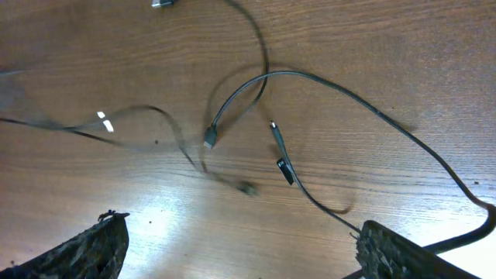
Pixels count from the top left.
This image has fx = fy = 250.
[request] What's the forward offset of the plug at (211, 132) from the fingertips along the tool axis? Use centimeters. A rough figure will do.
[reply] 24 cm
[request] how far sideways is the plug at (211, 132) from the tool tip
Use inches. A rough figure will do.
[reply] 2 in left
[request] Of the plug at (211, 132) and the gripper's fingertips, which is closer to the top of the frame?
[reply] the plug at (211, 132)
